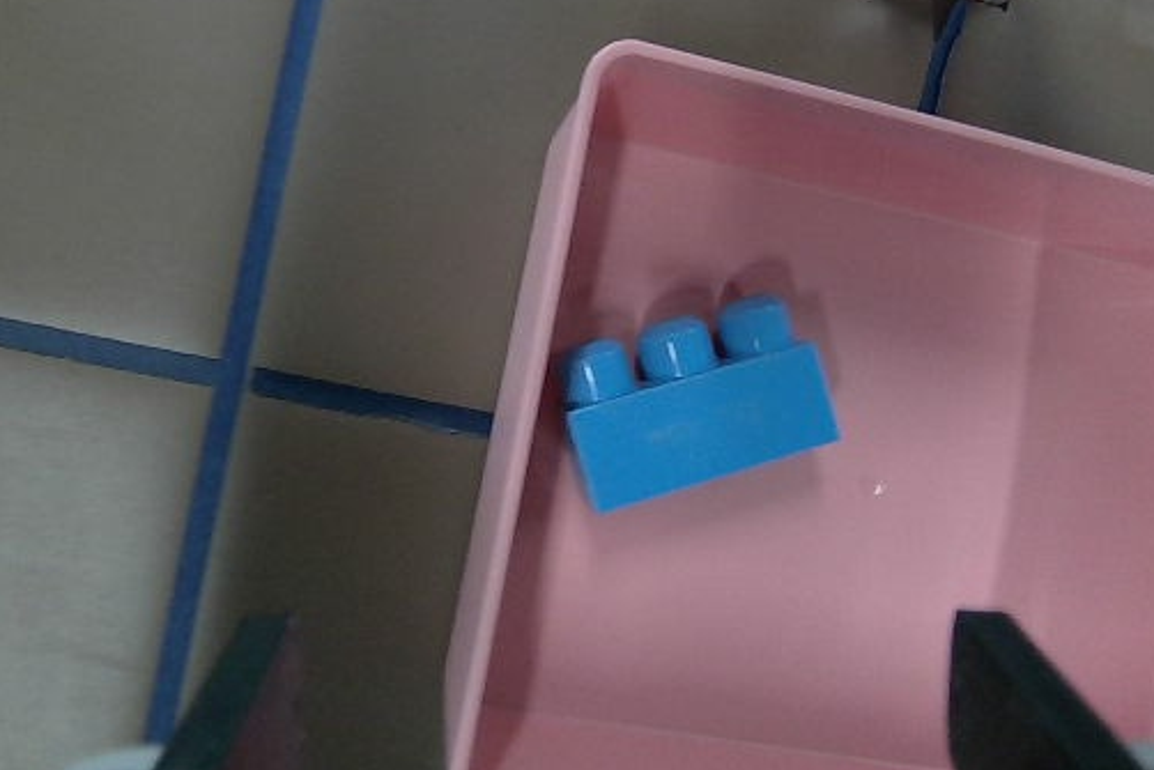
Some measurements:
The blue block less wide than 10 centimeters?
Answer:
yes
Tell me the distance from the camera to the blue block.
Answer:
37.6 centimeters
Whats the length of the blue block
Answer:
9.4 centimeters
